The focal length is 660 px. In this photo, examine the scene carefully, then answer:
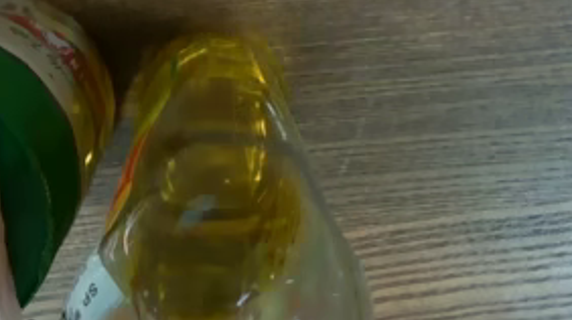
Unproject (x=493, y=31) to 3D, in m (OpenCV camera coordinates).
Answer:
(0.063, -0.040, 0.205)

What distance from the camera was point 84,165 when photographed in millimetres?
147

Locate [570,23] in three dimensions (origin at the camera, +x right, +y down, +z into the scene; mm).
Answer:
(87, -42, 207)

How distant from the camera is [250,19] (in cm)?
19.6

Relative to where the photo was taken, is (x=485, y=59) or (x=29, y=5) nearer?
(x=29, y=5)

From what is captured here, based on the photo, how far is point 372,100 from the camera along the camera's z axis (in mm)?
210

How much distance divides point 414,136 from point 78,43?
0.109 m

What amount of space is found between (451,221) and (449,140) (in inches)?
1.17

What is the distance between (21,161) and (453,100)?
0.462 ft

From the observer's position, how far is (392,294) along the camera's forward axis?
0.239m

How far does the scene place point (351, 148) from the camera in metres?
0.216

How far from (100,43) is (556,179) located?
0.155 m

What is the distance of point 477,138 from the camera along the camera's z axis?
0.718 feet

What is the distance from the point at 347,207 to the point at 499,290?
0.065 meters

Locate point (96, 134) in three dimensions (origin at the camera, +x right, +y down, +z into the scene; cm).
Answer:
(-4.7, -0.6, 16.1)

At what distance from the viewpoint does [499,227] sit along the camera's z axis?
0.763ft

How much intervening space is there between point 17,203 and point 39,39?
0.048 meters

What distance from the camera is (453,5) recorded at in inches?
7.91

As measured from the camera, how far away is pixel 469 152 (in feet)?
0.723
